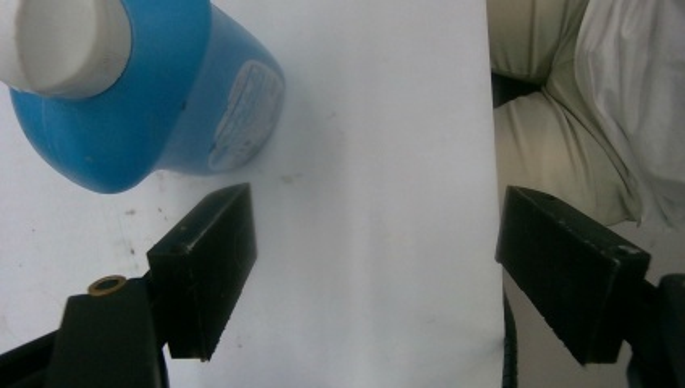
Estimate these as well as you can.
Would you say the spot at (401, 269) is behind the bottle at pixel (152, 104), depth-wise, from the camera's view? Yes
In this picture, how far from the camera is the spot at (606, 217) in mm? 396 millimetres
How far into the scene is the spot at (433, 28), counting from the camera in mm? 258 millimetres
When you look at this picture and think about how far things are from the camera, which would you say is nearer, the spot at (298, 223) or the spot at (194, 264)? The spot at (194, 264)
